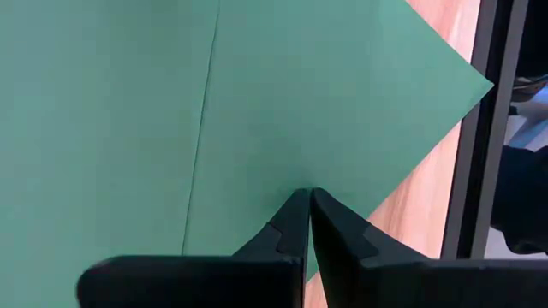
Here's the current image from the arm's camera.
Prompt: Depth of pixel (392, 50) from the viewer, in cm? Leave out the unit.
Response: 11

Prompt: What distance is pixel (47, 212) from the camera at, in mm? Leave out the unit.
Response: 109

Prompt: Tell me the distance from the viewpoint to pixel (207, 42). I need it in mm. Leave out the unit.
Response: 105

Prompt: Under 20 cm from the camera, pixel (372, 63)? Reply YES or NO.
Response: YES

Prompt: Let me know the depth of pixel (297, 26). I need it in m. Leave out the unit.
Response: 0.11

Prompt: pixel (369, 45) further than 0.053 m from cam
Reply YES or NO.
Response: YES

